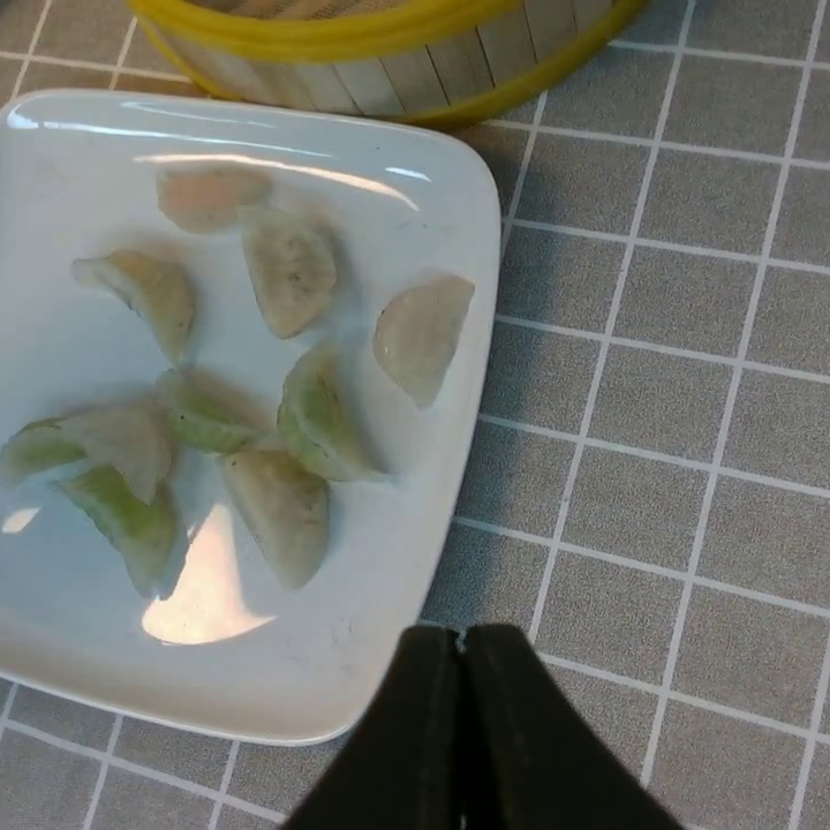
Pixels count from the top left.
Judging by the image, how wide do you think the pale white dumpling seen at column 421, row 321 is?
3.0 cm.
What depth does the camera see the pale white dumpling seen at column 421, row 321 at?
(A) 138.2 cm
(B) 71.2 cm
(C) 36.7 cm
C
